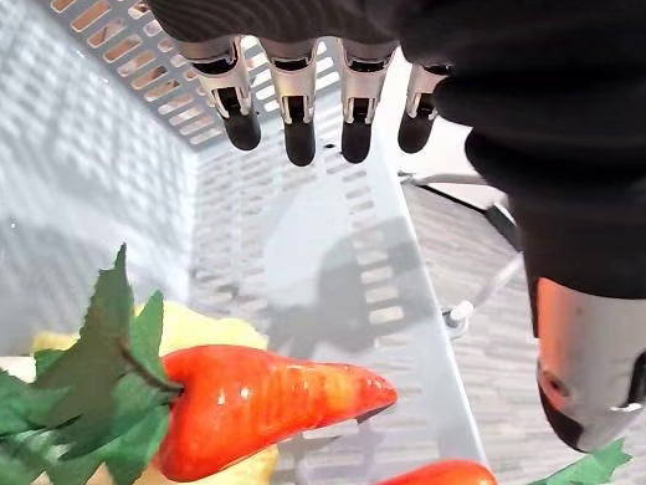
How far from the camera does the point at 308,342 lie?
247mm

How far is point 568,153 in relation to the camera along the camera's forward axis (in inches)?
3.05

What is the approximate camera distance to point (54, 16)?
0.28 meters

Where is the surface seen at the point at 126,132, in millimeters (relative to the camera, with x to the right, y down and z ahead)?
(-162, -91, 318)

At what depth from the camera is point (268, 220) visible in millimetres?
313

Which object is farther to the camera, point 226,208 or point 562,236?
point 226,208

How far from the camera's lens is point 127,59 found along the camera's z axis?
0.31 meters

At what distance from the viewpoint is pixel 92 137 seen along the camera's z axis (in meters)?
0.29

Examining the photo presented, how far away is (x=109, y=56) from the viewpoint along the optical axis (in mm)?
304

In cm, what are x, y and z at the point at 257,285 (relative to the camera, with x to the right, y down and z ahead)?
(-5.0, 3.3, 28.8)

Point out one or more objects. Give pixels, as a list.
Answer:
- carrot [266,406]

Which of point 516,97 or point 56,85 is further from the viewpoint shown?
point 56,85

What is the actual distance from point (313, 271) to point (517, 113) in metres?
0.21

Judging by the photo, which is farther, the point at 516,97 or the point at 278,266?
the point at 278,266

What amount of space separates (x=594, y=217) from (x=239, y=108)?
0.421ft

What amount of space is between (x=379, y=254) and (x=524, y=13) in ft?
0.63

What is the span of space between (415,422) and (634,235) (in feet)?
0.46

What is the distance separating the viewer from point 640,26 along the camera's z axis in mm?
61
